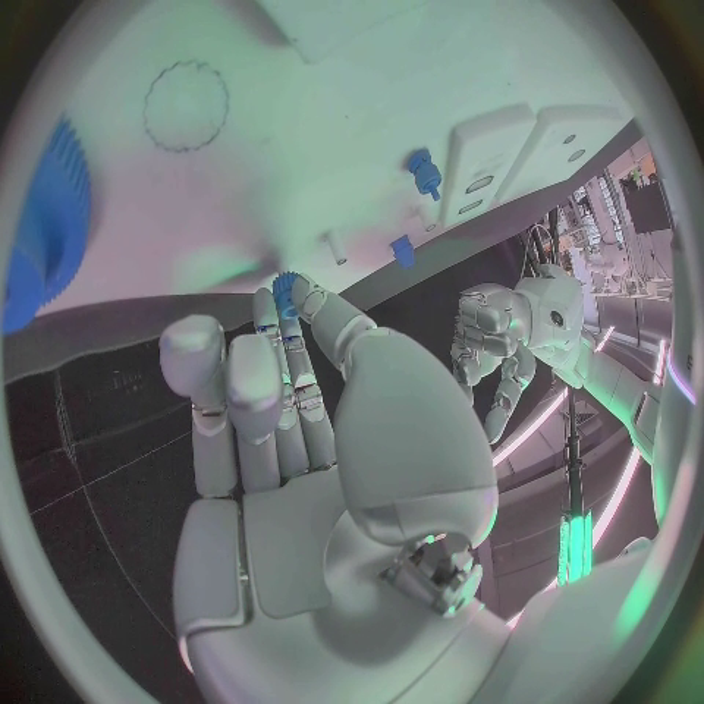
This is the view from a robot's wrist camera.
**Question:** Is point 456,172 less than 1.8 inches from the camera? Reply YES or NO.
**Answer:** NO.

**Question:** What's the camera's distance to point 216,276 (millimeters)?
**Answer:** 103 millimeters.

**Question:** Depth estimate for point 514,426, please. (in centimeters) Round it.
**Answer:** 103 centimeters.

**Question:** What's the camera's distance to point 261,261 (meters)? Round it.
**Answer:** 0.12 meters.

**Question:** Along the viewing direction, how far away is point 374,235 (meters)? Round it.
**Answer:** 0.16 meters.

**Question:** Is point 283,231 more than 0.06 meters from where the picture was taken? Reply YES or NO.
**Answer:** YES.

